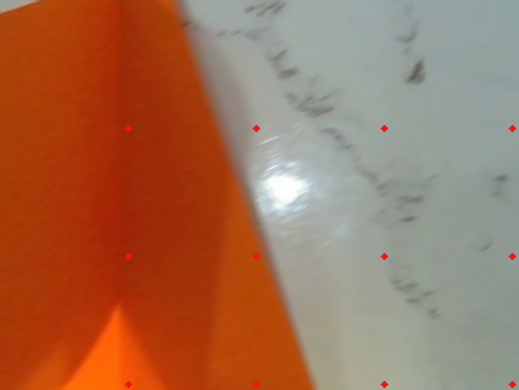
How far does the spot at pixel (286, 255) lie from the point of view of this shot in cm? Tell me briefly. Roughly 8.1 centimetres from the viewpoint.
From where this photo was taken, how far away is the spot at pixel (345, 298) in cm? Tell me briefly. 7.6 centimetres, roughly.
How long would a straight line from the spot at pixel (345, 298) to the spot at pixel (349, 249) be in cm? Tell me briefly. ~0.7 centimetres
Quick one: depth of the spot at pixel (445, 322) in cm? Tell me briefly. Roughly 6.9 centimetres.
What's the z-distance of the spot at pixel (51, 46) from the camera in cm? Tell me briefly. Close to 8.3 centimetres.
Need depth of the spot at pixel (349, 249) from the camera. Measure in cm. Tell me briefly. I'd say 7.6 centimetres.
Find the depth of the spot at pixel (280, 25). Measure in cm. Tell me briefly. Somewhere near 7.9 centimetres.
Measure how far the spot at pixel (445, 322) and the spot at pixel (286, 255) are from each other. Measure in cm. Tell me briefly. My estimate is 2.4 centimetres.
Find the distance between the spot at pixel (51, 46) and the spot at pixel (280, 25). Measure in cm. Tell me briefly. Straight line: 3.5 centimetres.
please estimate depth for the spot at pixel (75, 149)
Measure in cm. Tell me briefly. Estimated at 8.8 centimetres.
